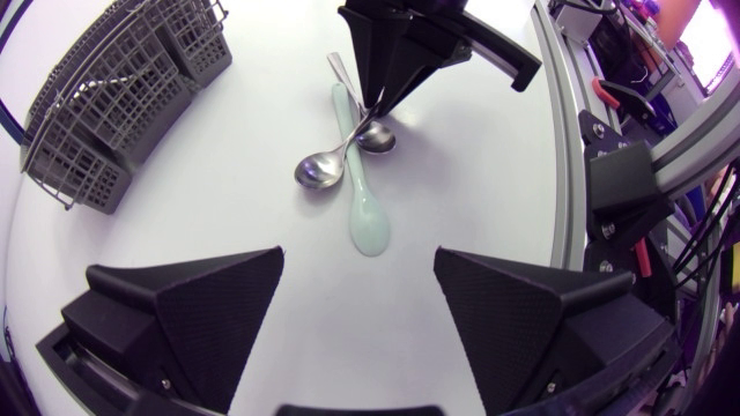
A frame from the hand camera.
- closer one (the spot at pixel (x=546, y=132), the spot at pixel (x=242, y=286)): the spot at pixel (x=242, y=286)
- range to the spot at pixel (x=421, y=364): 136 mm
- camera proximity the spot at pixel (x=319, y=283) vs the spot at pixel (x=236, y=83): the spot at pixel (x=319, y=283)
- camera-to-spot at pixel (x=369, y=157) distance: 188 mm
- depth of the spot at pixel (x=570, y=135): 173 mm
